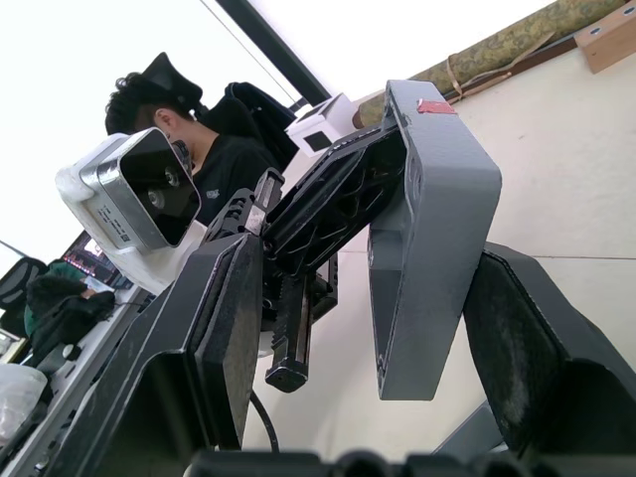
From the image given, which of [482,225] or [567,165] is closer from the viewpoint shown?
[482,225]

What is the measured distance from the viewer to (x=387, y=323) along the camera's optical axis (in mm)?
105

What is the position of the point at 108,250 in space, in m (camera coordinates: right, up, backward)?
(-0.086, -0.007, -0.163)

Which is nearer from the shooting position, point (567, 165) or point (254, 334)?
point (254, 334)

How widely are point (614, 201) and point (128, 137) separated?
0.308m

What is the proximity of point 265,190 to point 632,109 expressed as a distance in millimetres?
312

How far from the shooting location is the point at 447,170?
7.4 cm

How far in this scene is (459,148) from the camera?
80mm

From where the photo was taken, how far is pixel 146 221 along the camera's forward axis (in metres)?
0.157

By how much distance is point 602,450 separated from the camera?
0.198ft

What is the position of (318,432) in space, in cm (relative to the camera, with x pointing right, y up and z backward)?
(0.4, -16.7, -32.6)

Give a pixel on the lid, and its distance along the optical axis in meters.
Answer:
(432, 239), 0.080 meters

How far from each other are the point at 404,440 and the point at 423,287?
22.8 centimetres

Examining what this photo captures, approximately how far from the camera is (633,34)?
0.358 metres

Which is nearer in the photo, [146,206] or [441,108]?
[441,108]

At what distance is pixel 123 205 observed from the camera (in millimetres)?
154

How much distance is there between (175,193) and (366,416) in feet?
0.757

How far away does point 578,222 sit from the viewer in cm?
28.0
